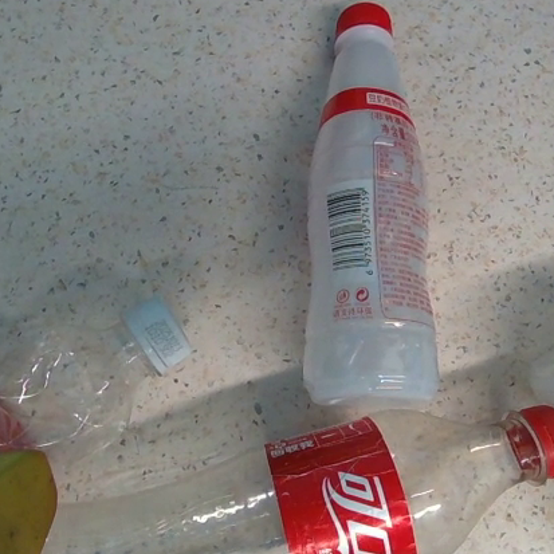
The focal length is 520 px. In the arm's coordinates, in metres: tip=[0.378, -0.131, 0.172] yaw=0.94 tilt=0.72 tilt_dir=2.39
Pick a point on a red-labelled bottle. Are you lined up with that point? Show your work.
Red-labelled bottle: at (330, 513)
Where the gripper would land if lowered straight down: (280, 449)
Error right in the picture ≈ 0.018 m
Error up in the picture ≈ -0.021 m
Picture right, in the arm's axes = (cos(yaw), sin(yaw)) = (cos(0.94), sin(0.94)) = (0.590, 0.808)
Picture up, in the arm's axes = (-sin(yaw), cos(yaw)) = (-0.808, 0.590)
Move = error right * picture right + error up * picture up = 0.018 * (0.590, 0.808) + (-0.021) * (-0.808, 0.590) = (0.028, 0.002) m
Target = tip + move = (0.378, -0.131) + (0.028, 0.002) = (0.406, -0.129) m
Length of the move = sqrt(0.028^2 + 0.002^2) = 0.028 m
Lined up (within 0.02 m)? 0.028 >= 0.02, so no
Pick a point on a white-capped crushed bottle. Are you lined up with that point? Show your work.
White-capped crushed bottle: at (75, 378)
Where the gripper would land if lowered straight down: (280, 449)
Error right in the picture ≈ -0.093 m
Error up in the picture ≈ 0.029 m
Picture right, in the arm's axes = (cos(yaw), sin(yaw)) = (cos(0.94), sin(0.94)) = (0.590, 0.808)
Picture up, in the arm's axes = (-sin(yaw), cos(yaw)) = (-0.808, 0.590)
Move = error right * picture right + error up * picture up = -0.093 * (0.590, 0.808) + 0.029 * (-0.808, 0.590) = (-0.078, -0.058) m
Target = tip + move = (0.378, -0.131) + (-0.078, -0.058) = (0.300, -0.189) m
Length of the move = sqrt((-0.078)^2 + (-0.058)^2) = 0.097 m
Lined up (within 0.02 m)? 0.097 >= 0.02, so no
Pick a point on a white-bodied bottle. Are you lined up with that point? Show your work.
White-bodied bottle: at (368, 238)
Where the gripper would land if lowered straight down: (280, 449)
Error right in the picture ≈ 0.034 m
Error up in the picture ≈ 0.083 m
Picture right, in the arm's axes = (cos(yaw), sin(yaw)) = (cos(0.94), sin(0.94)) = (0.590, 0.808)
Picture up, in the arm's axes = (-sin(yaw), cos(yaw)) = (-0.808, 0.590)
Move = error right * picture right + error up * picture up = 0.034 * (0.590, 0.808) + 0.083 * (-0.808, 0.590) = (-0.047, 0.076) m
Target = tip + move = (0.378, -0.131) + (-0.047, 0.076) = (0.331, -0.055) m
Length of the move = sqrt((-0.047)^2 + 0.076^2) = 0.089 m
Lined up (within 0.02 m)? 0.089 >= 0.02, so no
